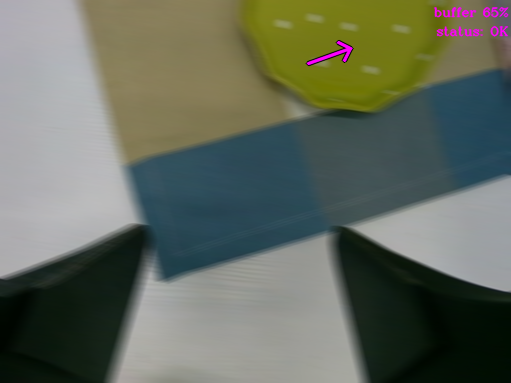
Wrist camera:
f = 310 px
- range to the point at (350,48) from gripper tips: 23 cm.
